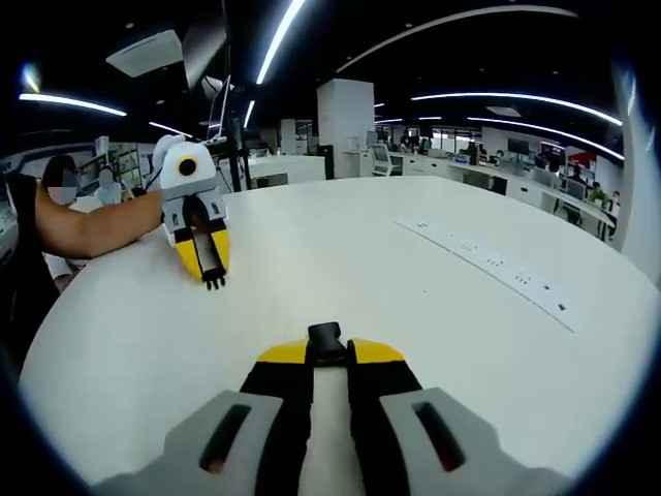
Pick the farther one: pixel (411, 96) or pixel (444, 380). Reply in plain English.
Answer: Pixel (411, 96), by depth.
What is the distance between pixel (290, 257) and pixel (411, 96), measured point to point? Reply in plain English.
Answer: Approximately 5.942 m.
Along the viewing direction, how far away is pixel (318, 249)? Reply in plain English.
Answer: 0.247 m from the camera.
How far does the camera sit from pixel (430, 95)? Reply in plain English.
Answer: Pixel (430, 95) sits about 3.828 m away.
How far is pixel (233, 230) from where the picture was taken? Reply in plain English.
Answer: Its depth is about 0.314 m.
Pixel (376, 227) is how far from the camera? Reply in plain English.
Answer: It's 0.302 m away.
